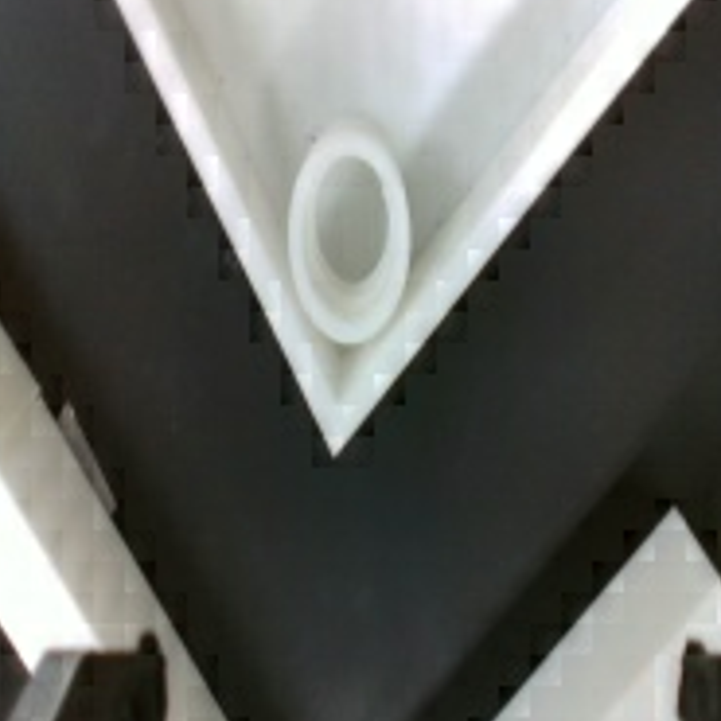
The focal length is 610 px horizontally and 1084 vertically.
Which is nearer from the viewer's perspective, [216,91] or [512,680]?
[216,91]

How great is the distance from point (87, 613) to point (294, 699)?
0.070m

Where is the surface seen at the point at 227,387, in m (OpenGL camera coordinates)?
(-0.042, -0.005, -0.199)

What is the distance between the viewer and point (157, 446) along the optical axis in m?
0.202

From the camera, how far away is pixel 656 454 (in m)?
0.203

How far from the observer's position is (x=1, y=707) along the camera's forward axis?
0.721ft

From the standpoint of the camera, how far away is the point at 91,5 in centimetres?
18.0

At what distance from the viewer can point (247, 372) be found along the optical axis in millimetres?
198

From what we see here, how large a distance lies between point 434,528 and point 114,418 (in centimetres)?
10.6

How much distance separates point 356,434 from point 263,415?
1.20 inches

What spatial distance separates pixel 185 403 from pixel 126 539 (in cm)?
3.4

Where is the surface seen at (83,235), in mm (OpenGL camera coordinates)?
(-84, 21, -190)

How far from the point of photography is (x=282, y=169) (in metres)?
0.189

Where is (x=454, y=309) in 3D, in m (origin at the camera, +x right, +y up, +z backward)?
(0.030, 0.009, -0.195)

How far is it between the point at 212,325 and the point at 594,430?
0.412ft

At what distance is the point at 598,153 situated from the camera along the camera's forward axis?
0.187 m

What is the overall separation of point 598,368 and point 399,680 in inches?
3.58

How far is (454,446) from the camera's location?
0.665 feet

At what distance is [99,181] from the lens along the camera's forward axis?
18.8cm
